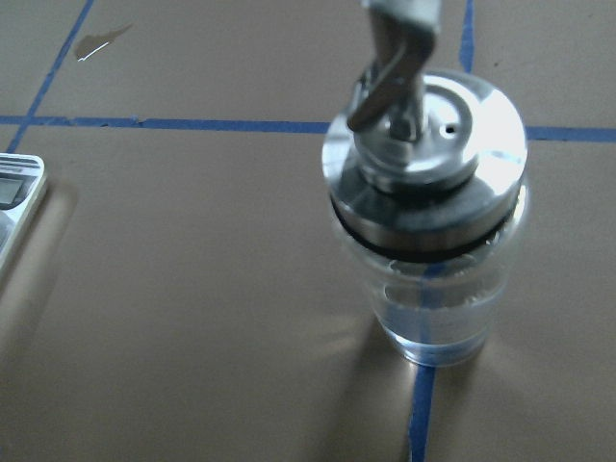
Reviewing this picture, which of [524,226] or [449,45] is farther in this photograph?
[449,45]

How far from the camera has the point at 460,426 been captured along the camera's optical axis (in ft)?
0.751

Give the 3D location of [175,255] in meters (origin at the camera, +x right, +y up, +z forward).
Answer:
(-0.095, -0.019, 0.317)

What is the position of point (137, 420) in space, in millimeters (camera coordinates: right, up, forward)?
(-106, -117, 273)

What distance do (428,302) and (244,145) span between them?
235 mm

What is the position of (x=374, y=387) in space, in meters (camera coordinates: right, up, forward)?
(0.036, -0.088, 0.247)

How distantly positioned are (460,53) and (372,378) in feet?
0.787

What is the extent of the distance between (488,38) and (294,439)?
303 mm

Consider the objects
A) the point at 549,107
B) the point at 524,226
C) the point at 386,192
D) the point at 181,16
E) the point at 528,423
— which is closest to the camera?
the point at 386,192

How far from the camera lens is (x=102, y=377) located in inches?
11.45

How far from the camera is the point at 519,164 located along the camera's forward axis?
11.1cm

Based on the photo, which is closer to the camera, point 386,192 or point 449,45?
point 386,192

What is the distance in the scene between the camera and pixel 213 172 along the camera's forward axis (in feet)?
1.115

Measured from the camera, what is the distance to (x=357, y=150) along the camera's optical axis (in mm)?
111

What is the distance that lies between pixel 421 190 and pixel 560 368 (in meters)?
0.179

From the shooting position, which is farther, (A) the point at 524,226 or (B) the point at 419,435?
(A) the point at 524,226

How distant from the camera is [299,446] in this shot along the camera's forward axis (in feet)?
0.800

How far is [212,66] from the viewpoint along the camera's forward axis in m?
0.390

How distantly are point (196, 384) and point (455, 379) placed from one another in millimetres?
152

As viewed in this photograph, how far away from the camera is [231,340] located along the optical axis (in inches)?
11.01

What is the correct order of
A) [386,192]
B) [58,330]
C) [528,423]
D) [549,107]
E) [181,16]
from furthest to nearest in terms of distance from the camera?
[181,16] > [58,330] > [549,107] > [528,423] > [386,192]

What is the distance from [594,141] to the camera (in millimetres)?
274

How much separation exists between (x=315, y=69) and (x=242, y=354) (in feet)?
0.743
